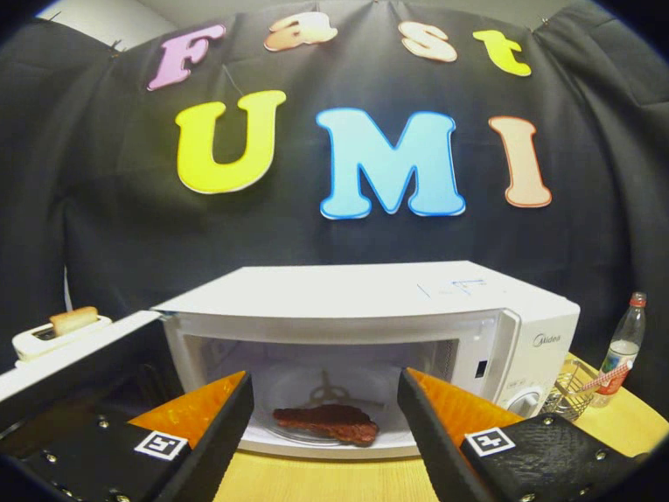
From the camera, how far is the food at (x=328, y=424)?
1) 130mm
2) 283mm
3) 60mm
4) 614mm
2
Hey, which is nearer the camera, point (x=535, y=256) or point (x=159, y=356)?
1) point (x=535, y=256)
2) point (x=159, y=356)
2
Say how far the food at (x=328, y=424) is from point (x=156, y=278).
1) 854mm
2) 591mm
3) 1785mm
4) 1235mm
2
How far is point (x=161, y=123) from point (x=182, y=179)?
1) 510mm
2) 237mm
2
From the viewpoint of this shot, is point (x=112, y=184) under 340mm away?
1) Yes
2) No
2
